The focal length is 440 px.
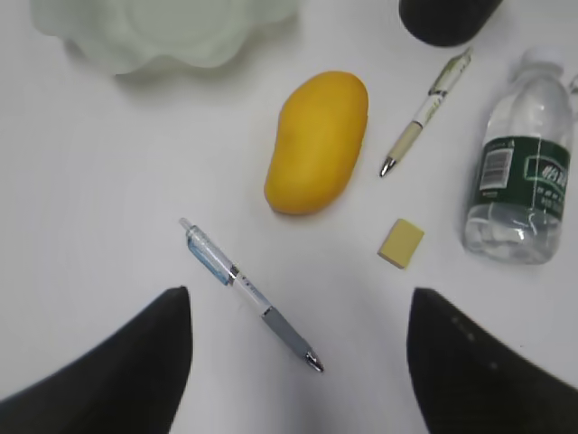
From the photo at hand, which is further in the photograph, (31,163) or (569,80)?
(569,80)

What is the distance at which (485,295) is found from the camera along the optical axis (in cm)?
33.2

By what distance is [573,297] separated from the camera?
1.095 ft

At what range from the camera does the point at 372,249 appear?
33.8 centimetres

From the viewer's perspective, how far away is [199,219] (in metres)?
0.34

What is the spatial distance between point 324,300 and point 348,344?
0.03 metres

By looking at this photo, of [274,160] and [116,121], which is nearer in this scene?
[274,160]

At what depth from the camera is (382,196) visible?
13.82 inches

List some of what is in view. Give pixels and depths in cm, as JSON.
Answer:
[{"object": "mango", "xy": [318, 140], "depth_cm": 30.5}]

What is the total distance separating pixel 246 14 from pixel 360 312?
266 mm

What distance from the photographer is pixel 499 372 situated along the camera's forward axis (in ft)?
0.26

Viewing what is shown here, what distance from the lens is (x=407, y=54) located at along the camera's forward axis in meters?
0.39

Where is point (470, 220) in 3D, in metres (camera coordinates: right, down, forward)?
(0.130, 0.014, 0.323)

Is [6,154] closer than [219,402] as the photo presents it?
No

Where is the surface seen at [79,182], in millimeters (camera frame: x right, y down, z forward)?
(-161, -15, 345)

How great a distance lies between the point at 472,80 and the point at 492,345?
345mm

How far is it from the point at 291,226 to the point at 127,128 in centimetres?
15.4

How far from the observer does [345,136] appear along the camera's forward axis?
0.31 meters
